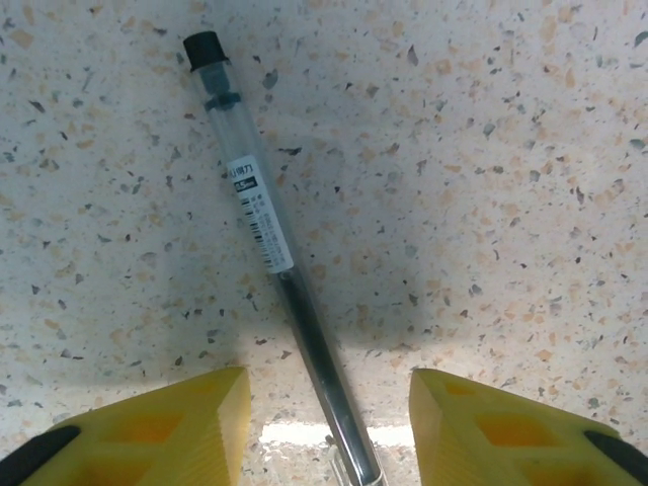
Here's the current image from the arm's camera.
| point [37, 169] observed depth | 8.8 cm |
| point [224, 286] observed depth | 9.7 cm |
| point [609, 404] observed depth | 11.4 cm |
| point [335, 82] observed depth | 9.1 cm |
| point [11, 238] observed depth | 9.0 cm |
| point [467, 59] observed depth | 9.4 cm |
